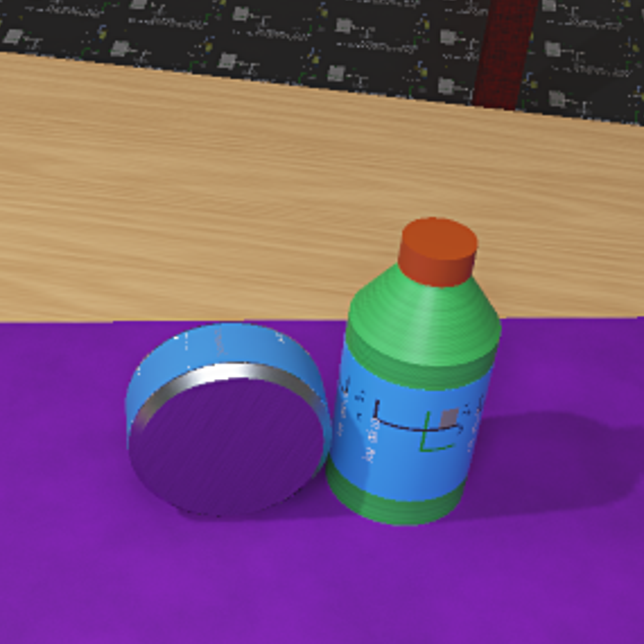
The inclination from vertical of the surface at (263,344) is 74°.
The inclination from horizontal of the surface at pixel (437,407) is 90°.
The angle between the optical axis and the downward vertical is 54°.
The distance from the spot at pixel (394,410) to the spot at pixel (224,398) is 7 centimeters.
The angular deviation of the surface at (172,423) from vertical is 0°.
